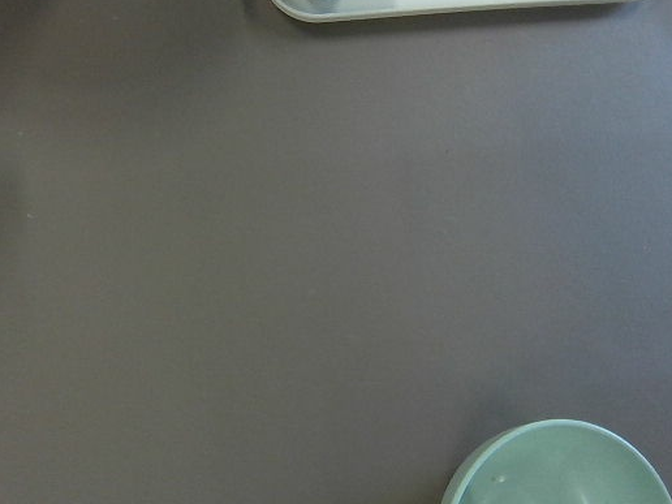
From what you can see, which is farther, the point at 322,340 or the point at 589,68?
the point at 589,68

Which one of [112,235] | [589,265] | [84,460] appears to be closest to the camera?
[84,460]

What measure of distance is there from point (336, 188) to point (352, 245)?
3.8 centimetres

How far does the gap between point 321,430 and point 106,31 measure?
27.9cm

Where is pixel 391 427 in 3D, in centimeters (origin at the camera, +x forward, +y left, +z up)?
(36.5, -3.3, -10.5)

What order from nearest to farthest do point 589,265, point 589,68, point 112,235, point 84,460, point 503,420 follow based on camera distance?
point 84,460 < point 112,235 < point 503,420 < point 589,265 < point 589,68

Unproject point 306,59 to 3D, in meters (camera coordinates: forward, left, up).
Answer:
(0.399, 0.019, 0.127)

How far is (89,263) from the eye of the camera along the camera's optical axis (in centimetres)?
34.6

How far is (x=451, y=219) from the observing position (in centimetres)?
39.9

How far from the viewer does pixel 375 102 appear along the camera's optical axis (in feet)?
1.324

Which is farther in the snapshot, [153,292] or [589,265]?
[589,265]

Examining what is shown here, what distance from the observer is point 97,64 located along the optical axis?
36.9 cm

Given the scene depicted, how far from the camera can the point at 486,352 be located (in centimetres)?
38.6

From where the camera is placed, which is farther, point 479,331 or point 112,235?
point 479,331

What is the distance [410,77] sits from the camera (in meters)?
0.412

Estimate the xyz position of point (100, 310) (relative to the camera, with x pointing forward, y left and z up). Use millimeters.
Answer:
(342, 135, -34)

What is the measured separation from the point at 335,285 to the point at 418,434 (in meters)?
0.102

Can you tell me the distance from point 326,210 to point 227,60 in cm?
11.7

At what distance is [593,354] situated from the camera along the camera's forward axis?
0.401 meters

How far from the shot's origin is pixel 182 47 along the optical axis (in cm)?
38.3

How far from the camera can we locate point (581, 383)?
396 millimetres

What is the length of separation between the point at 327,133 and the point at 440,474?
0.222 metres

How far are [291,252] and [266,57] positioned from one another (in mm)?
130
